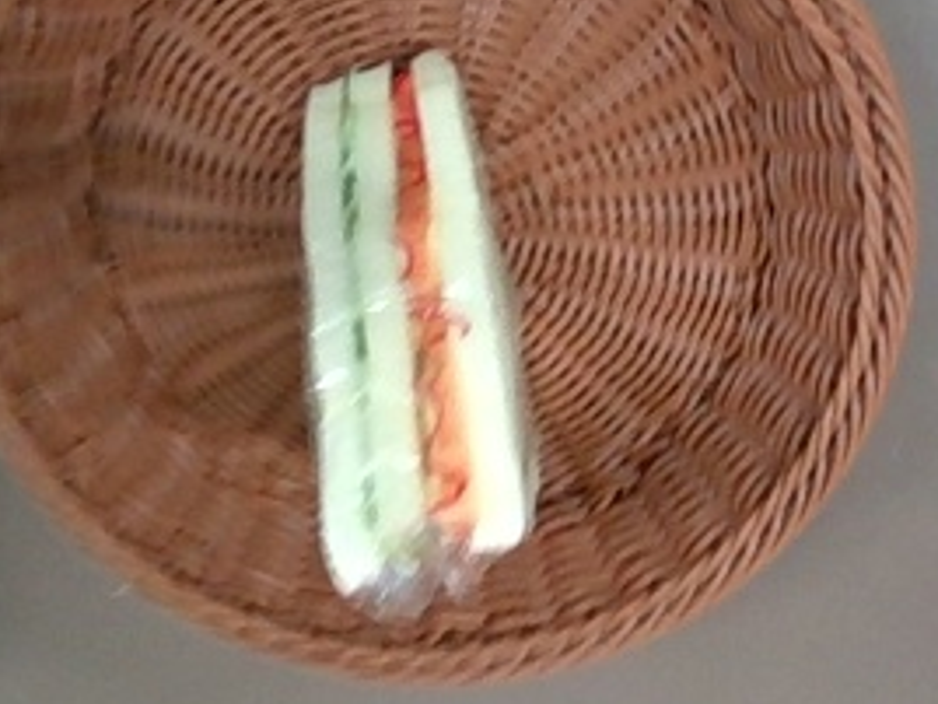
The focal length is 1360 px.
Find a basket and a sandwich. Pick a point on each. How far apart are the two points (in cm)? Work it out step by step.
Basket: at (61, 173), depth ≈ 42.2 cm
Sandwich: at (414, 334), depth ≈ 36.3 cm
Gap across the image ≈ 12.5 cm
Depth gap = 42.2 - 36.3 = 5.9 cm
Distance = √(gap across the image² + depth gap²) = √(12.5² + 5.9²) = 13.8 cm
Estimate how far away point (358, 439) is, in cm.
35.4
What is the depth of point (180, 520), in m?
0.437
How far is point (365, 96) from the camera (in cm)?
39.7
